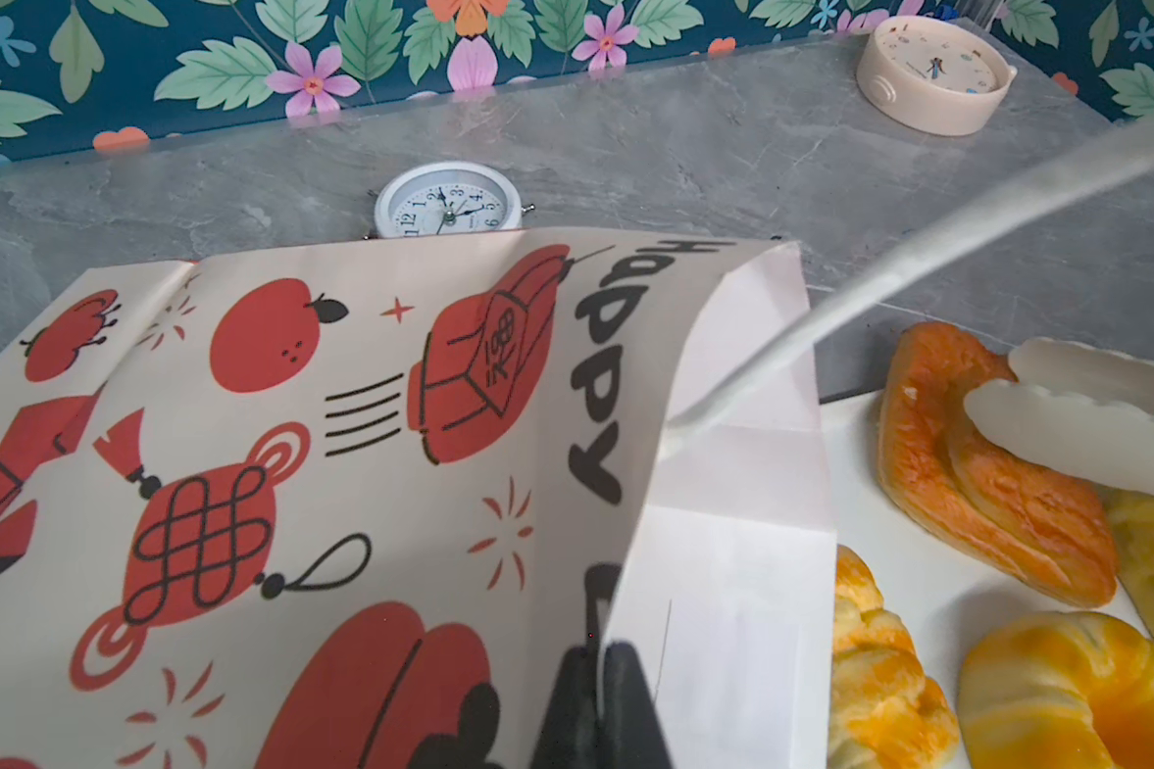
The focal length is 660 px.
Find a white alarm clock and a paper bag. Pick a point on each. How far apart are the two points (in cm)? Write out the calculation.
White alarm clock: at (443, 197), depth ~ 38.3 cm
Paper bag: at (181, 622), depth ~ 14.4 cm
Difference in the image plane ~ 12.5 cm
Depth difference = 38.3 - 14.4 = 23.9 cm
Total distance = sqrt(difference in the image plane**2 + depth difference**2) = sqrt(12.5**2 + 23.9**2) = 27.0 cm
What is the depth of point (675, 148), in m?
0.51
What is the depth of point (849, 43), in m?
0.65
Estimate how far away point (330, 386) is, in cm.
17.3
